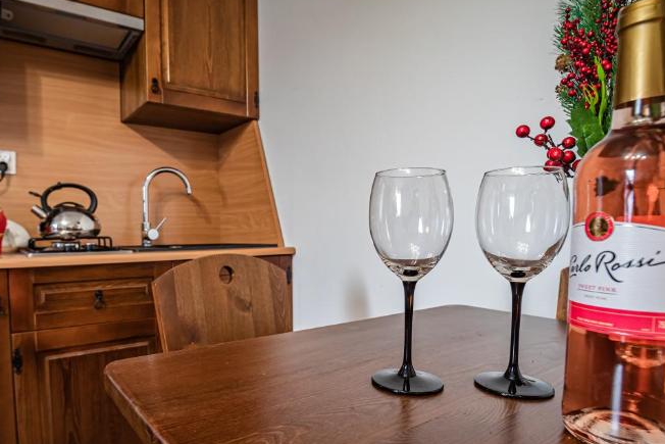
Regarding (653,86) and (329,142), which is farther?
(329,142)

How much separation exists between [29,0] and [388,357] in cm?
170

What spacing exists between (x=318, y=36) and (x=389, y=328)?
4.57 feet

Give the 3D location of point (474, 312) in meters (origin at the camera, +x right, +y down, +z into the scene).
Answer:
(0.29, 0.20, 0.96)

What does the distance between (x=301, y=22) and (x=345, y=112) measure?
1.67 ft

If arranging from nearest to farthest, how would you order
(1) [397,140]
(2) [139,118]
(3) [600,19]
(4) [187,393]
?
(4) [187,393]
(3) [600,19]
(1) [397,140]
(2) [139,118]

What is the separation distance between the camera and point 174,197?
2.15 meters

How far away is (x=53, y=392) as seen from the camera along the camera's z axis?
3.77 feet

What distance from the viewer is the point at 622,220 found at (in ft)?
1.22

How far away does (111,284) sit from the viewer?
1.29m

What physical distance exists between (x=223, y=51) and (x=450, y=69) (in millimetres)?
1108

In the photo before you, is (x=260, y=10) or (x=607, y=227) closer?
(x=607, y=227)

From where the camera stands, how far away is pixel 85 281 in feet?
4.06

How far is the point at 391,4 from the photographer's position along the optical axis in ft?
4.97

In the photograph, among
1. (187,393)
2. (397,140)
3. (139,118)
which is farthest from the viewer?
(139,118)

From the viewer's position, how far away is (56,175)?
175cm

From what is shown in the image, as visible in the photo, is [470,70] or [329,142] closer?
[470,70]

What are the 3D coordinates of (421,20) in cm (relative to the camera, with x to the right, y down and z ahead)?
(26, -61, 143)

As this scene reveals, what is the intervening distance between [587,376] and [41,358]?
1.36 metres

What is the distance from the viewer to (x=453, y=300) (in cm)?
132

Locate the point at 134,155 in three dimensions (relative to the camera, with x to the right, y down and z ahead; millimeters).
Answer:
(-999, -330, 2009)

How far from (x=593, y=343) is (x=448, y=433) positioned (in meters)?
0.14

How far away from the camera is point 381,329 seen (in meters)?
0.76
